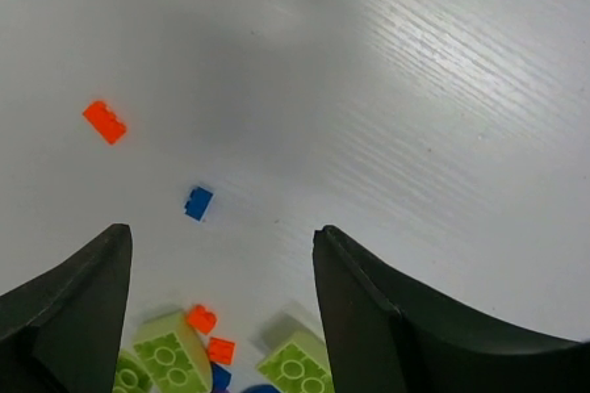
After turning this image 90 degrees to the left, is the lime green brick @ (170,347) in the top or bottom half?

bottom

If this photo were flipped upside down, would the small blue brick @ (199,200) appear above the small orange brick @ (222,350)?

no

Sweeping your eyes across from the right edge, would the small blue brick @ (199,200) be seen before or after the midpoint?

after

Suppose the left side of the image were blacked out. Would the small blue brick @ (199,200) be hidden?

yes

